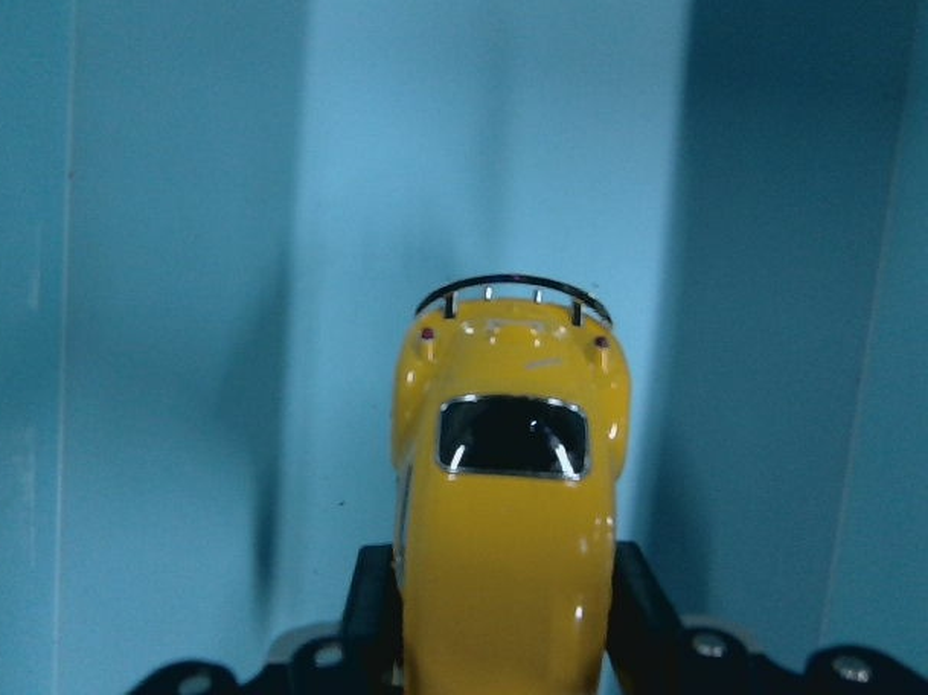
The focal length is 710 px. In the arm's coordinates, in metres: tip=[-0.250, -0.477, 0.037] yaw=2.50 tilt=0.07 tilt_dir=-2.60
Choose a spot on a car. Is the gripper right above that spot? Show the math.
Car: pixel (512, 386)
Going straight down, the gripper lands at: (495, 586)
Offset right in the picture ≈ 0.002 m
Offset up in the picture ≈ 0.049 m
Picture right, in the arm's axes = (cos(yaw), sin(yaw)) = (cos(2.50), sin(2.50)) = (-0.801, 0.598)
Picture up, in the arm's axes = (-sin(yaw), cos(yaw)) = (-0.598, -0.801)
Move = offset right · picture right + offset up · picture up = 0.002 · (-0.801, 0.598) + 0.049 · (-0.598, -0.801) = (-0.031, -0.038) m
Target = tip + move = (-0.250, -0.477) + (-0.031, -0.038) = (-0.281, -0.515) m
Distance to move = √((-0.031)² + (-0.038)²) = 0.049 m
Lined up (within 0.02 m)? 0.049 ≥ 0.02, so no
